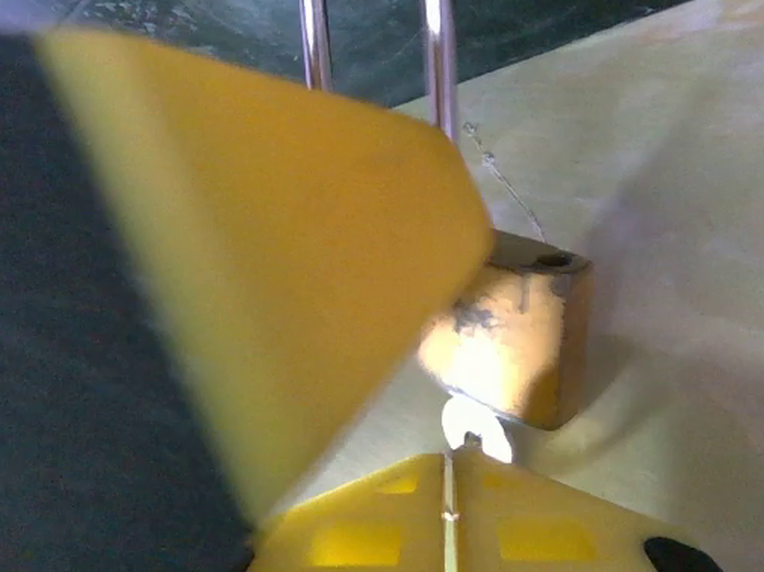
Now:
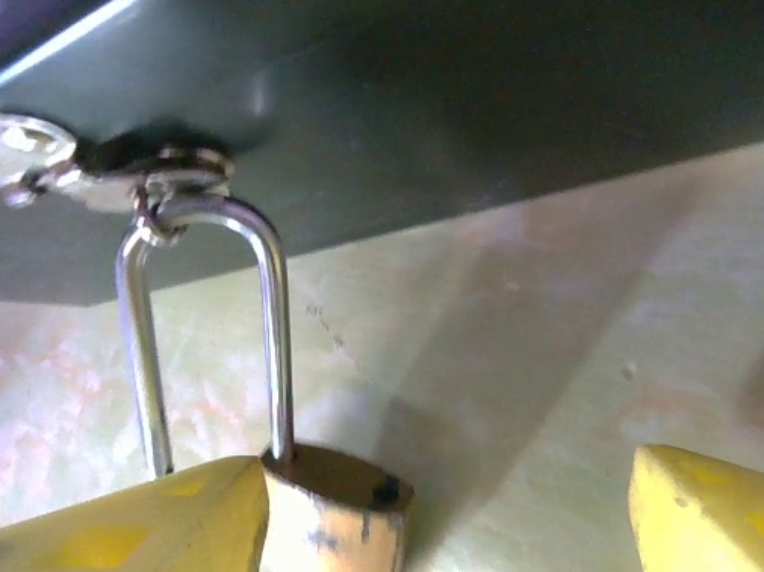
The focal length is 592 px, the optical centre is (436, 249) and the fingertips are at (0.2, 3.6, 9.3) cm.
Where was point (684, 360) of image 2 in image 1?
out of view
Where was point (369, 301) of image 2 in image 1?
[529, 113]
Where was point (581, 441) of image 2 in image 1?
[752, 233]
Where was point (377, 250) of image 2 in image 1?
[544, 63]
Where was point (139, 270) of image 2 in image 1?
out of view
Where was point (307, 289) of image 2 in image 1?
[466, 109]
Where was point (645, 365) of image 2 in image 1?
out of view
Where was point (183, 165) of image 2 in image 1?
out of view
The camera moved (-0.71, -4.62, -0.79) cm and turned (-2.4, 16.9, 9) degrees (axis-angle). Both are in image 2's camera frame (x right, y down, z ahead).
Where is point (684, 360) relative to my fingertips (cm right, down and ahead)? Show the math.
In image 1: out of view, so can't triangulate
Depth ≈ 9.9 cm
Right of the camera = (x − centre x) × depth / focal length = (684 − 436) × 9.9 / 592 = 4.1 cm
Down from the camera = (y − centre y) × depth / focal length = (360 − 249) × 9.9 / 592 = 1.9 cm
Offset = (right, down, depth) − fingertips = (4.1, 1.9, 9.9) − (0.2, 3.6, 9.3) = (3.9, -1.7, 0.6) cm
Between the fingers? maybe
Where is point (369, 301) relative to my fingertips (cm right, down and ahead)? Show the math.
In image 1: (529, 113)
Lens distortion: small
Without the rotation = (529, 113) rotated by (2.4, -16.9, -9) degrees = (329, 87)
Shift in y = 87 − 301 = -214 px
Pixels from centre = 87 − 249 = -162 px
Depth = (focal length × move down − pixels from centre × move ahead) / shift = (592 × (-4.62) − (-162) × (-0.79)) / (-214) = (-2735.04 − 127.98) / (-214) = -2863.02 / (-214) = 13.4 cm
Right of the camera = (x − centre x) × depth / focal length = (369 − 436) × 13.4 / 592 = -1.5 cm
Down from the camera = (y − centre y) × depth / focal length = (301 − 249) × 13.4 / 592 = 1.2 cm
Offset = (right, down, depth) − fingertips = (-1.5, 1.2, 13.4) − (0.2, 3.6, 9.3) = (-1.7, -2.4, 4.1) cm
Between the fingers? no
